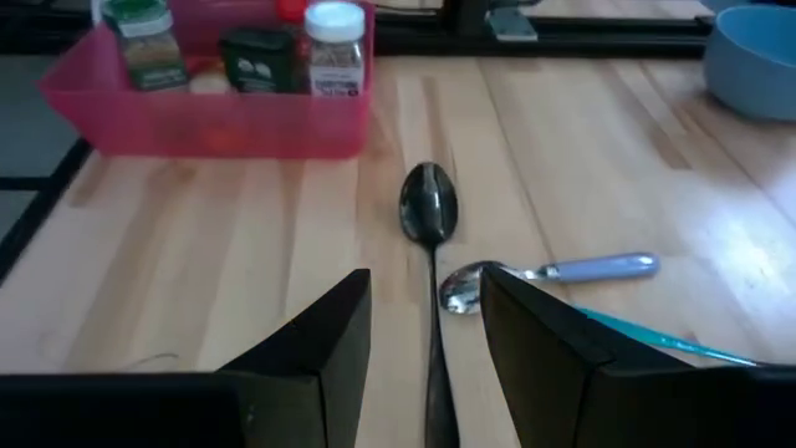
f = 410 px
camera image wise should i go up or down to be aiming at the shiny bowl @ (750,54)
up
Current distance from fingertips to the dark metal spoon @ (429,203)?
roughly 19.0 centimeters
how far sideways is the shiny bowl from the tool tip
right by 31.6 centimeters
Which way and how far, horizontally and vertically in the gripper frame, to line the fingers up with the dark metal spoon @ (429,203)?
right by 1.4 centimeters / down by 3.6 centimeters
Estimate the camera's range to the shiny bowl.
roughly 37.0 centimeters
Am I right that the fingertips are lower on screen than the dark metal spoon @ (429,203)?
yes
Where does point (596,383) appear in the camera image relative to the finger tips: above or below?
below
